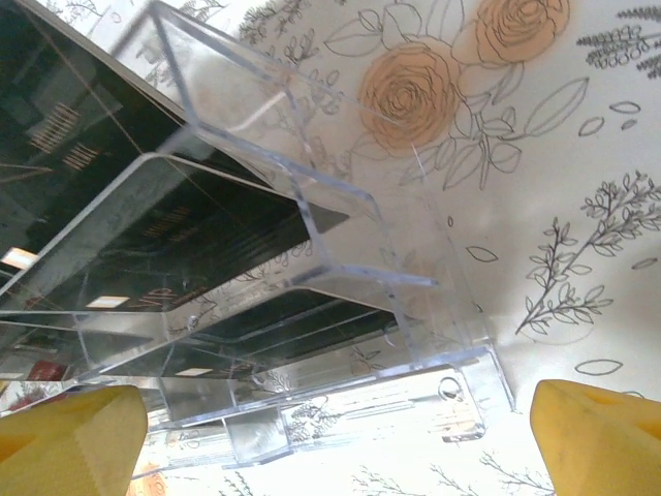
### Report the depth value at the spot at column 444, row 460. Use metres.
About 0.139 m

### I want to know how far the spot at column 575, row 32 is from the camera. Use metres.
About 0.114 m

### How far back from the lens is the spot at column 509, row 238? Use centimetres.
About 12.6 cm

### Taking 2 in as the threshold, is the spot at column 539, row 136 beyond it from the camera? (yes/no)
Yes

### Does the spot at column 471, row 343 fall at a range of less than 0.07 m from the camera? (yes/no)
No

